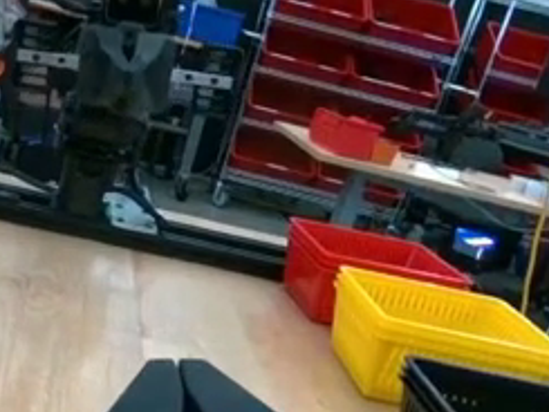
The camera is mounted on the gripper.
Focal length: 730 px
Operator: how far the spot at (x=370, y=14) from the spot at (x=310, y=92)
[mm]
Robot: 529 mm.
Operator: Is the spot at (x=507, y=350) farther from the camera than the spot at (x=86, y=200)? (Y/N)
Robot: N.
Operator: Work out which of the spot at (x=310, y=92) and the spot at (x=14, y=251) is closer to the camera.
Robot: The spot at (x=14, y=251).
